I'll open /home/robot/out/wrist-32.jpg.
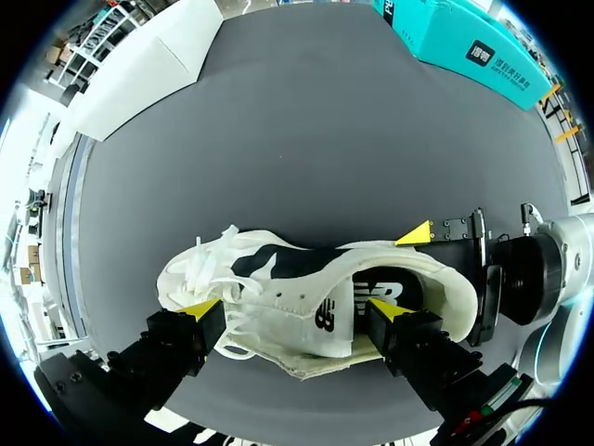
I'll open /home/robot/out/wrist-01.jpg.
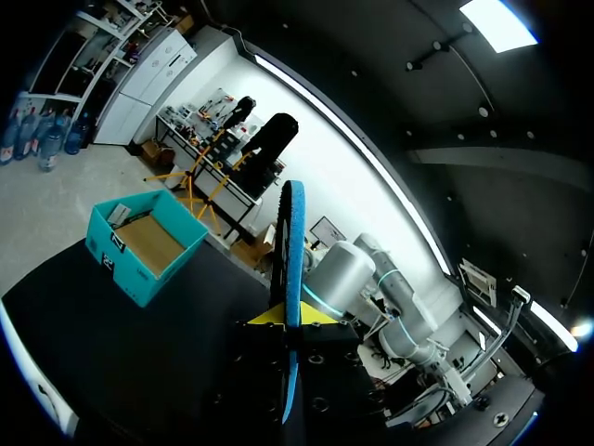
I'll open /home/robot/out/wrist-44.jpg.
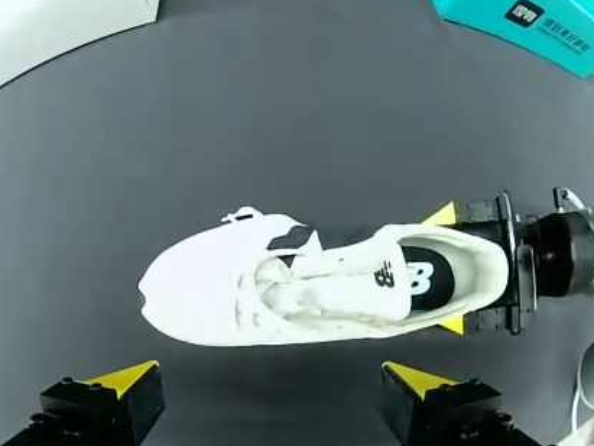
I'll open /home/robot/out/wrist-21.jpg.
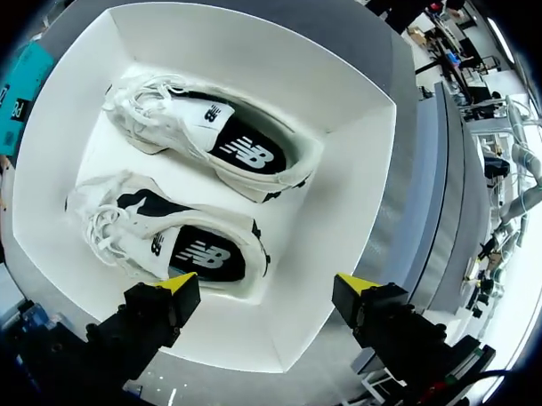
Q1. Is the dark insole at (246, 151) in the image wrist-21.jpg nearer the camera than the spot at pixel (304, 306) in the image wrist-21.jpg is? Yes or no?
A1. no

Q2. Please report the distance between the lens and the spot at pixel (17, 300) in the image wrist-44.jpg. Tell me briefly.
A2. Approximately 25.2 cm.

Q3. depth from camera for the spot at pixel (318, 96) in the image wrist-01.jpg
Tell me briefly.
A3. I'd say 248.3 cm.

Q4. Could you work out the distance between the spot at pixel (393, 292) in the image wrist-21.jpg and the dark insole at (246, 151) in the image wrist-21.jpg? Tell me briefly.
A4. Approximately 19.5 cm.

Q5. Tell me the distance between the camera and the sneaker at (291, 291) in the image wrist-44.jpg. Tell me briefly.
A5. About 19.7 cm from the camera.

